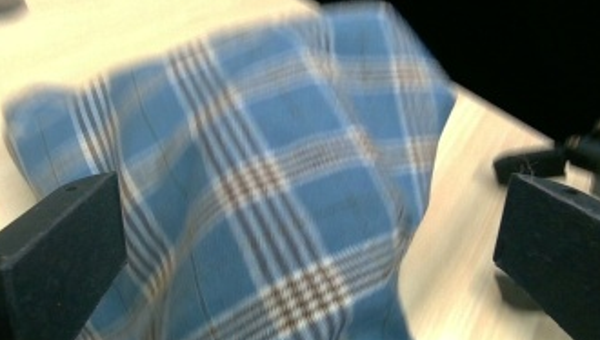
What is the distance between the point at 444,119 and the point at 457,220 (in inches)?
4.26

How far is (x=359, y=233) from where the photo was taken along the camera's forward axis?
100 millimetres

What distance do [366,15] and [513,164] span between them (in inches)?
6.84

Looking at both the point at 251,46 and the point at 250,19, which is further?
the point at 250,19

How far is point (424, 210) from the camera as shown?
154mm

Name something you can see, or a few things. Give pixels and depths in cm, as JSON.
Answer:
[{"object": "cloth", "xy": [253, 124], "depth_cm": 11.3}]

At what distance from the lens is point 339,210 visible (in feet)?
0.334

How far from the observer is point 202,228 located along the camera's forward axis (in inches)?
3.91

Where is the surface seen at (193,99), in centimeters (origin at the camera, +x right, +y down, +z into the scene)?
(-3.6, -2.4, 13.0)

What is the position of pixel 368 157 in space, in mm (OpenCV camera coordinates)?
(20, -4, 117)

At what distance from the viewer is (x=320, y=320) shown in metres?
0.086

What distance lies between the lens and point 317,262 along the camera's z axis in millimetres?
92

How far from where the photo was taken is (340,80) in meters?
0.138

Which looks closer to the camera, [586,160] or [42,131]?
[42,131]

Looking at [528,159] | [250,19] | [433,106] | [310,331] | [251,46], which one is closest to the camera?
[310,331]

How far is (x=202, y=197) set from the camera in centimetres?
10.5

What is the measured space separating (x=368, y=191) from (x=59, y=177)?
112 mm
